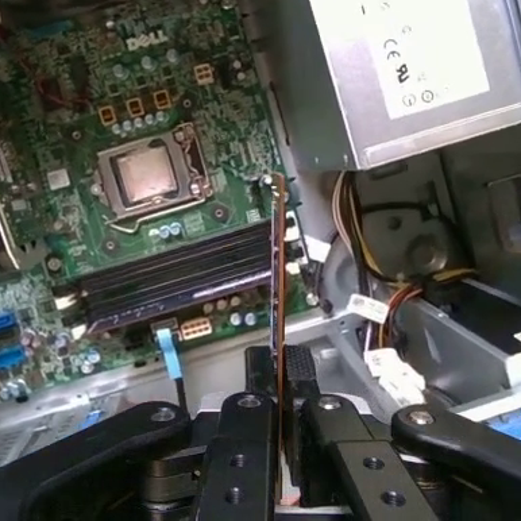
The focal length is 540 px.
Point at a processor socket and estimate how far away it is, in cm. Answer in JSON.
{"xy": [154, 176], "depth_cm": 34.7}
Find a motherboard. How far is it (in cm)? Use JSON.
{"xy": [85, 162], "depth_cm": 35.0}
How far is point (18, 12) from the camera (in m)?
0.27
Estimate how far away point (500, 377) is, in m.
0.23
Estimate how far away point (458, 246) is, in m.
0.37
